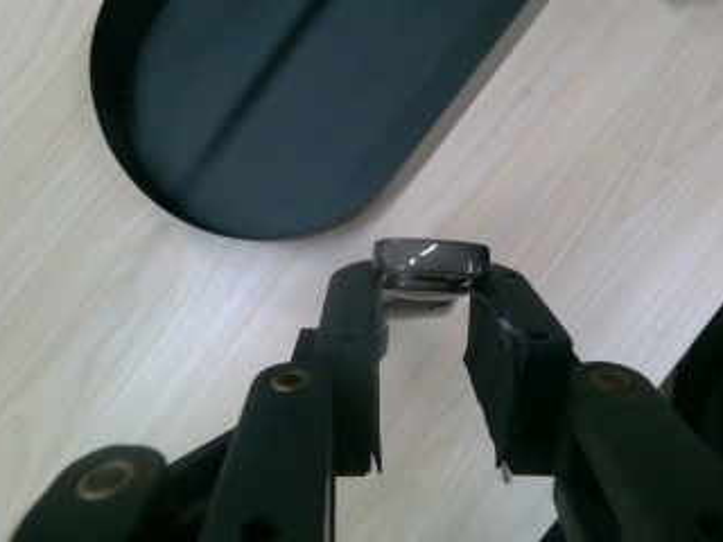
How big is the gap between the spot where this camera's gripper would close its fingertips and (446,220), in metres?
0.146

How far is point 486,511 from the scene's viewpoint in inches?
10.03

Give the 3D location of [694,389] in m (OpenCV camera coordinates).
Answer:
(0.213, 0.076, 0.303)

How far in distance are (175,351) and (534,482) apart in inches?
7.84

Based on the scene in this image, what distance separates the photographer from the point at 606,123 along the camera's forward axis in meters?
0.249

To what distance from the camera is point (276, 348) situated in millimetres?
254

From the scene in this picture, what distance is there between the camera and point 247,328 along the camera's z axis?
0.832 feet

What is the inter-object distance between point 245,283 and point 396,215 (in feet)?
0.278

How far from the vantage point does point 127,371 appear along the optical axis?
10.03 inches

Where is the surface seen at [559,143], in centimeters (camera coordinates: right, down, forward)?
(10.2, -6.6, 25.0)

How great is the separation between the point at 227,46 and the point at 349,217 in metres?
0.110

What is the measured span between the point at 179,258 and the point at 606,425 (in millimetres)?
229

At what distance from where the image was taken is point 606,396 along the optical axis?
0.220 ft

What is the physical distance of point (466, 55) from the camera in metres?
0.248

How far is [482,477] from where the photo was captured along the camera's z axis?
0.254m

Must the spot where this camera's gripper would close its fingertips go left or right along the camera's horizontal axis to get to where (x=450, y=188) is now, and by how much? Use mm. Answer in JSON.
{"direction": "right", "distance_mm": 33}

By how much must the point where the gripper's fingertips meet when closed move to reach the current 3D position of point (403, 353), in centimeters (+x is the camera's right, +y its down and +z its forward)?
(0.8, 3.5, 14.0)

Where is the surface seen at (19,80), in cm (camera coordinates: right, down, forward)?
(-17.3, -9.7, 25.2)

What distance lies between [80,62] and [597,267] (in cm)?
28.6

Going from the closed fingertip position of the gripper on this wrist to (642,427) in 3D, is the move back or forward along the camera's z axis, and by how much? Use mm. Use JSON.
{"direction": "back", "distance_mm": 52}

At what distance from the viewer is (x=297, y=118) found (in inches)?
9.87
